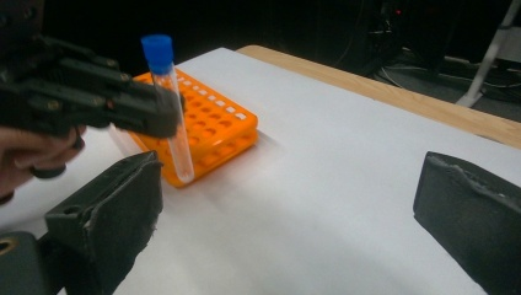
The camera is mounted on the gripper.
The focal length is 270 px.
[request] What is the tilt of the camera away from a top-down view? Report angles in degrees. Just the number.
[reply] 50
